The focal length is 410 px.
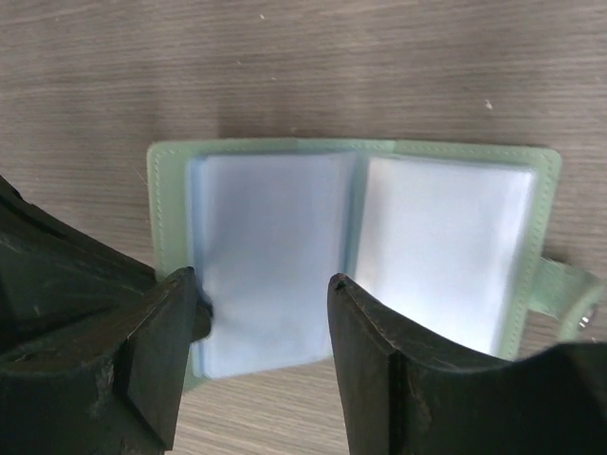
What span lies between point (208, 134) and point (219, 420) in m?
0.161

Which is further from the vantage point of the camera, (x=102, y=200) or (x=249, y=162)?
(x=102, y=200)

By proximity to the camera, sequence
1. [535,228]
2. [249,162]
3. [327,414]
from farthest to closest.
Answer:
[327,414], [535,228], [249,162]

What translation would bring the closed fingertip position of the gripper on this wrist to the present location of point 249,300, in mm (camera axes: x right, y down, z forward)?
(-6, 9, 14)

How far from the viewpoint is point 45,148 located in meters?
0.220

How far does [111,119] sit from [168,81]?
0.130ft

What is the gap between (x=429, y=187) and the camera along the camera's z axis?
16.3 cm

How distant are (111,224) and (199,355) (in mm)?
102

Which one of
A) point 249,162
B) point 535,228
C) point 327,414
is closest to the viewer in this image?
point 249,162

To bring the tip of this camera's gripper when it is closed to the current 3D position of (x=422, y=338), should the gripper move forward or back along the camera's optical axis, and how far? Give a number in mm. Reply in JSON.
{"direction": "back", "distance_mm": 61}

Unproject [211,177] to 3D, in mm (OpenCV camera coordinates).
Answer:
(-32, -18, 142)

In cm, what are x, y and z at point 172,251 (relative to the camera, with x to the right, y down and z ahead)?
(-4.8, 0.9, 14.7)

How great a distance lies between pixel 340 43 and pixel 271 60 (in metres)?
0.030

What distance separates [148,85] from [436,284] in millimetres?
160

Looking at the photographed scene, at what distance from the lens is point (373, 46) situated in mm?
166

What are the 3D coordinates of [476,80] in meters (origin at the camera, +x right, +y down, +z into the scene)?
(0.065, -0.055, 0.160)

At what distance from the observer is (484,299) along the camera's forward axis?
0.163 m

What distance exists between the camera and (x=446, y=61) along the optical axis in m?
0.161

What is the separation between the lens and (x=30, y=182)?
22.8cm

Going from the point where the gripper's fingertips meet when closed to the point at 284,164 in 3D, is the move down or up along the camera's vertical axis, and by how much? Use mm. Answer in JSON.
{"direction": "up", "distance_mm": 43}

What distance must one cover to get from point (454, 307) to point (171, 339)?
0.113m

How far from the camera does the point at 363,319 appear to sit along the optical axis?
0.098m

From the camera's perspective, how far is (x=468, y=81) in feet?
0.528

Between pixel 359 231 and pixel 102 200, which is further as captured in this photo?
pixel 102 200

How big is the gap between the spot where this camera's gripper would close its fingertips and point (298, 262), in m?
0.023

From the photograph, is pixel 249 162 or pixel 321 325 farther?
pixel 321 325

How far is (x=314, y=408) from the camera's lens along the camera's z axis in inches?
8.36
